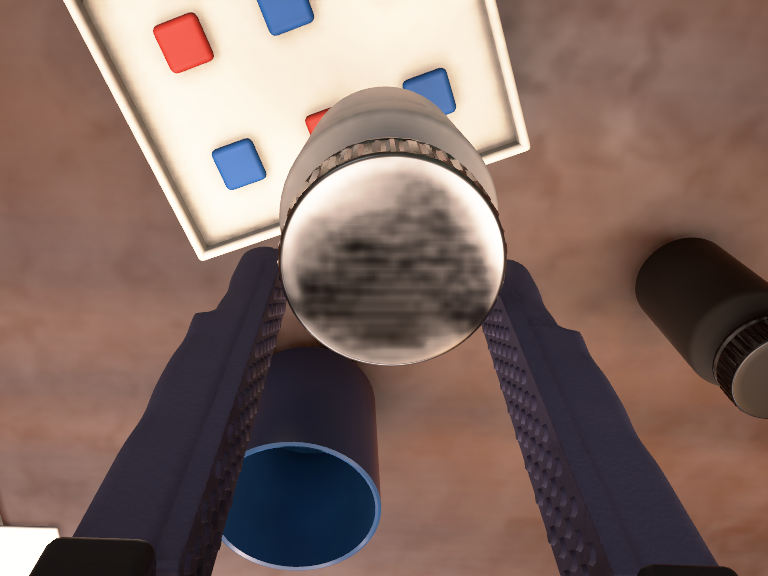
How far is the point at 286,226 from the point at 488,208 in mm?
40

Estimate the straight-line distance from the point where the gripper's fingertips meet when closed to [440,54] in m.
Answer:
0.167

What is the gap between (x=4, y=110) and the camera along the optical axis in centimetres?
32.0

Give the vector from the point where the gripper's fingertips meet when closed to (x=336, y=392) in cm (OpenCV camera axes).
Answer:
(-2.7, 6.0, 17.9)

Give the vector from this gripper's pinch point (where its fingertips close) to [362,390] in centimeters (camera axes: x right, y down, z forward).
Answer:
(-1.3, 6.3, 20.3)

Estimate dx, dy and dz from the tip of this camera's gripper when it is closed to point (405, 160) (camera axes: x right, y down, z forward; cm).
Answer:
(0.4, -2.3, -4.9)

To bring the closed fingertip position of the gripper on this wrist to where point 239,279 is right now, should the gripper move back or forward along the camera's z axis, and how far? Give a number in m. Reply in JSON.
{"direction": "back", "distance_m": 0.024}

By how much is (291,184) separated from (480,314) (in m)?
0.056

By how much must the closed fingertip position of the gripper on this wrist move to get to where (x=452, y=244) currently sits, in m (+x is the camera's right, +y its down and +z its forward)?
(0.014, -0.007, -0.043)

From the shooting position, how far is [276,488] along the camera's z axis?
0.384m

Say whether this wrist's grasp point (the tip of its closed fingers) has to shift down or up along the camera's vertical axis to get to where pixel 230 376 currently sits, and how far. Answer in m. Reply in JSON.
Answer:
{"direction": "down", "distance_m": 0.017}

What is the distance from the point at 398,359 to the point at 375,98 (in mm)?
78

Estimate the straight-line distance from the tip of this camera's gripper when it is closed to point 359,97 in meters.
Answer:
0.058

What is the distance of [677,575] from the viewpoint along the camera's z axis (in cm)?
7.5

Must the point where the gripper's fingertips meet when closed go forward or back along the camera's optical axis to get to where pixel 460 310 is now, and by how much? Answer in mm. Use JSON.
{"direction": "back", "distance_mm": 37}

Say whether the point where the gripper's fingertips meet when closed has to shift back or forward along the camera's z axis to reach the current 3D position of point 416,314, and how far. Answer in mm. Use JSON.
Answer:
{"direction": "back", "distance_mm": 37}

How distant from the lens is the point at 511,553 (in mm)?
474

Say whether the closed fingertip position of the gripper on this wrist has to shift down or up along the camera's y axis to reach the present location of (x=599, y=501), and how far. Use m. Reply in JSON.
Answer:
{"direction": "down", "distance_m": 0.032}

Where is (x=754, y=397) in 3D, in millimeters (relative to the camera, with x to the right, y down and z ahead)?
(170, 50, 284)

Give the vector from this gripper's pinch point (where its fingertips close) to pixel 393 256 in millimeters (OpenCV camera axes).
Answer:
(2, -5, -42)
